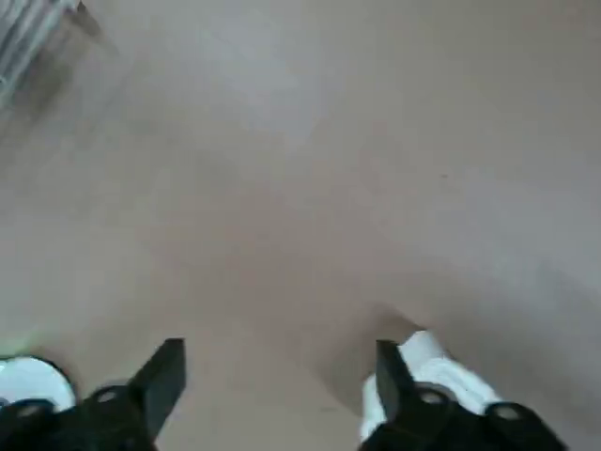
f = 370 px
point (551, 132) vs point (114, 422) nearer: point (114, 422)
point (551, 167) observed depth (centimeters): 48.1
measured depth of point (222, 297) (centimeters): 55.9
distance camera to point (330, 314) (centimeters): 54.4
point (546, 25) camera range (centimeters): 45.8
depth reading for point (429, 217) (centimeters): 50.8
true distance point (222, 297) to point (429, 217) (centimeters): 32.8
